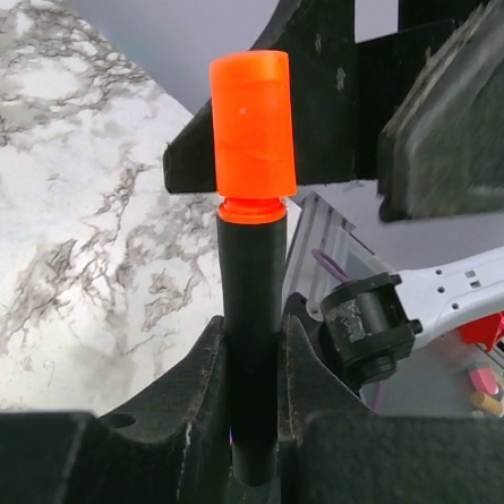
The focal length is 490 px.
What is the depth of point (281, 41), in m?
0.149
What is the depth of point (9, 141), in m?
0.436
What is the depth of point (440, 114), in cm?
7.1
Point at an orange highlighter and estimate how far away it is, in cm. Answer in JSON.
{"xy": [247, 73], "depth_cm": 10.0}
